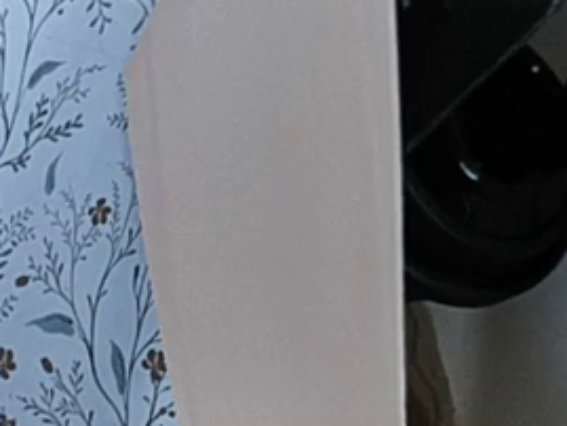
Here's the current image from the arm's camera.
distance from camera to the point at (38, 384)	38.4 cm
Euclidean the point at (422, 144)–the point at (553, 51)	6.2 cm
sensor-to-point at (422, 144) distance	18.4 cm
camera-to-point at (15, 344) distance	39.1 cm
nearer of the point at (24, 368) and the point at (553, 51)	The point at (553, 51)
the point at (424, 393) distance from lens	34.0 cm
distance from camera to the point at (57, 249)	39.4 cm
